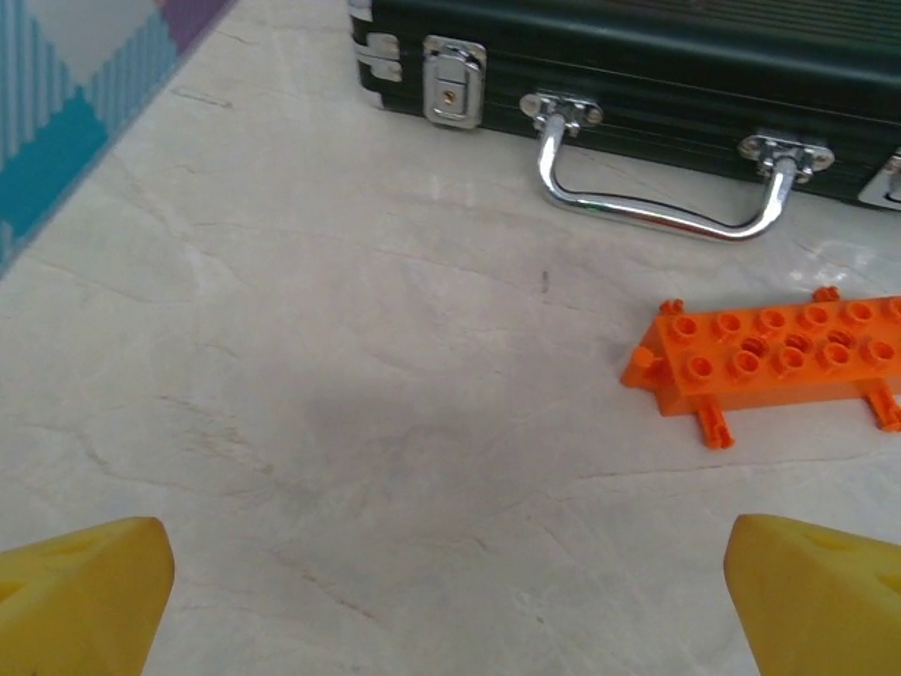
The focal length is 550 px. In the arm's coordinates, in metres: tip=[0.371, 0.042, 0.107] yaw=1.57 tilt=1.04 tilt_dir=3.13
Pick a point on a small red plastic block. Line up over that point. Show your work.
Small red plastic block: pixel (831, 348)
Where the gripper would land: (440, 616)
Error right in the image ≈ 0.136 m
Error up in the image ≈ 0.079 m
Image right, in the arm's axes = (cos(yaw), sin(yaw)) = (cos(1.57), sin(1.57)) = (0.001, 1.000)
Image up, in the arm's axes = (-sin(yaw), cos(yaw)) = (-1.000, 0.001)
Move = error right × image right + error up × image up = 0.136 × (0.001, 1.000) + 0.079 × (-1.000, 0.001) = (-0.079, 0.136) m
Goal = tip + move = (0.371, 0.042) + (-0.079, 0.136) = (0.292, 0.178) m
Distance to move = √((-0.079)² + 0.136²) = 0.157 m
Lined up to begin with (within 0.02 m)? 0.157 ≥ 0.02, so no
